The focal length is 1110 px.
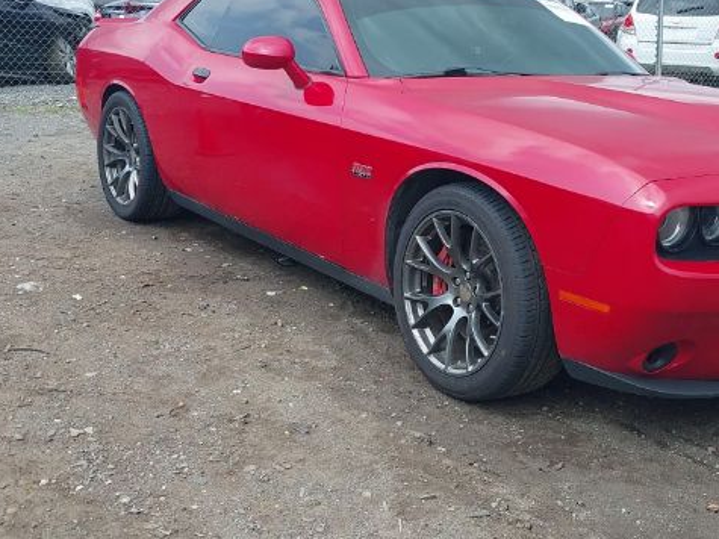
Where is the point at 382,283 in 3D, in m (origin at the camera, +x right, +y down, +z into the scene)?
(0.08, 0.05, 4.10)

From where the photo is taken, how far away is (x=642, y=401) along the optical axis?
3.79m

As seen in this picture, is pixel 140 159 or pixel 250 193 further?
pixel 140 159

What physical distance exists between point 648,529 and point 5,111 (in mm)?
9336

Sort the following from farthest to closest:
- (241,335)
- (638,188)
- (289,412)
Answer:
(241,335), (289,412), (638,188)

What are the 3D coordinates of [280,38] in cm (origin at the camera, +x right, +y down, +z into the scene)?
(-30, -87, 421)

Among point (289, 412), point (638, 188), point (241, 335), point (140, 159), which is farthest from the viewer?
point (140, 159)

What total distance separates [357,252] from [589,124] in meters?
1.06

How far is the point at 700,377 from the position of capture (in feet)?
10.8

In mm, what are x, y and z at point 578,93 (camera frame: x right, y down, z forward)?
(816, -656, 4089)

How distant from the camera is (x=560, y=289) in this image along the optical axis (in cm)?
329

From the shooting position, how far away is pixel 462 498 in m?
3.09

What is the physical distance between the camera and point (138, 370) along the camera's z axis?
3.99m

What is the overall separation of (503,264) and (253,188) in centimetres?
164

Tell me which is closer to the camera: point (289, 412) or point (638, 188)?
point (638, 188)

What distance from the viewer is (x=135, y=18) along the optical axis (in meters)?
6.06

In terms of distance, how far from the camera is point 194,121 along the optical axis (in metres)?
5.14

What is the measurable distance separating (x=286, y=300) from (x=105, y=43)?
2176mm

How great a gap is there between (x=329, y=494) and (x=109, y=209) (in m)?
3.73

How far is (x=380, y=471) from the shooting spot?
127 inches

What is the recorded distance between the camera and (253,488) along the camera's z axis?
123 inches

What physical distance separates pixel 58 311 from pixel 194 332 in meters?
0.62

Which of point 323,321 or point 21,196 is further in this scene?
point 21,196
